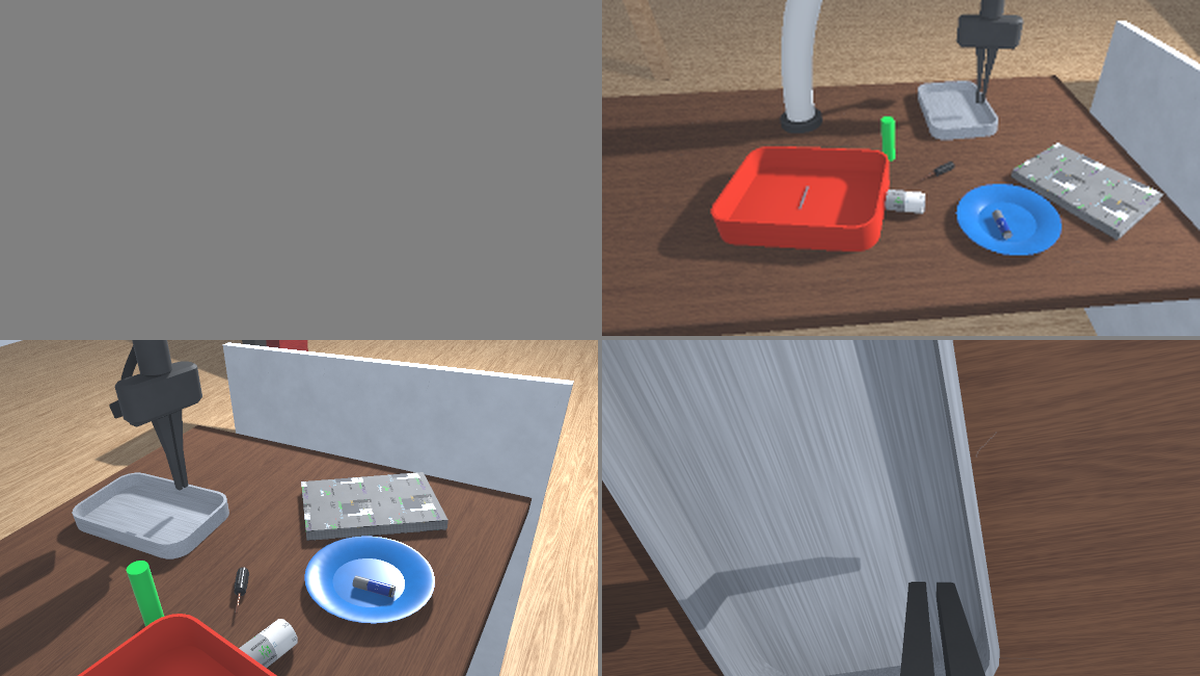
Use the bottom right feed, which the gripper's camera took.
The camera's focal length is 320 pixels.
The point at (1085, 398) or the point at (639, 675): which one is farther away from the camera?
point at (639, 675)
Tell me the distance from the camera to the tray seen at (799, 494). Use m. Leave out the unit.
0.150
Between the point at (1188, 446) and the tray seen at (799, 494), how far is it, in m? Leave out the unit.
0.174
